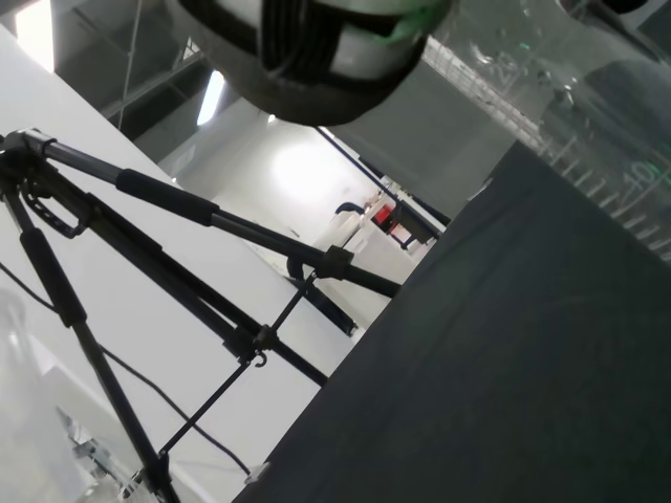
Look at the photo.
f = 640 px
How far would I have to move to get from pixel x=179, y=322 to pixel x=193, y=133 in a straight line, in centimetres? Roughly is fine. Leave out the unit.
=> 677
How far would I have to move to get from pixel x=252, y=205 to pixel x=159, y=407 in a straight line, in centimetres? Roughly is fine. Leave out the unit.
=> 691
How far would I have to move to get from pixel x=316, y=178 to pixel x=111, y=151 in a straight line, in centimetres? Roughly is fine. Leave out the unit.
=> 603
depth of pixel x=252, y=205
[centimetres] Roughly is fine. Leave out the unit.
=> 893
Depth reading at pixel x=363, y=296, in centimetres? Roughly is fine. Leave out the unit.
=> 287
